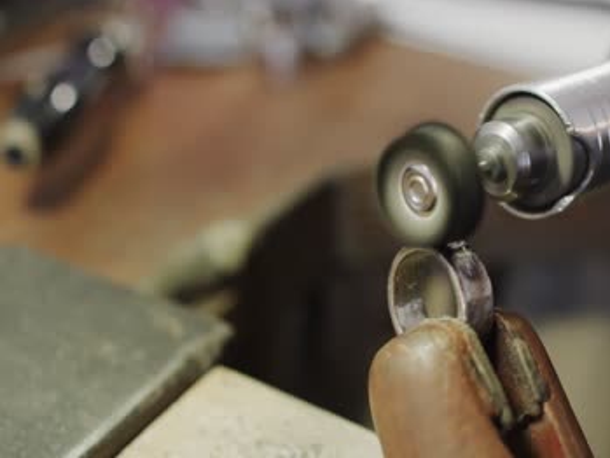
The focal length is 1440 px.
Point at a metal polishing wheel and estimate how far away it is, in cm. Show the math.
Position in the image: (430, 186)
Endpoints: (423, 124), (437, 245)
Apparent size = sqrt((437 - 423)^2 + (245 - 124)^2) = 122 px
Actual size: about 2.3 cm
Distance from the camera = focal length * actual size / apparent size = 1440 * 2.3 / 122 = 27.1 cm
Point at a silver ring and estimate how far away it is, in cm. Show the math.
Position in the image: (439, 289)
Endpoints: (388, 284), (492, 294)
Apparent size = sqrt((492 - 388)^2 + (294 - 284)^2) = 104 px
Actual size: about 2.0 cm
Distance from the camera = focal length * actual size / apparent size = 1440 * 2.0 / 104 = 27.7 cm
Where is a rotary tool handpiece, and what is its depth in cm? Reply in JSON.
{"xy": [598, 121], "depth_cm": 28.9}
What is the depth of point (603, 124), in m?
0.291
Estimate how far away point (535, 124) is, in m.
0.288
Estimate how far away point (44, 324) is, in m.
0.324
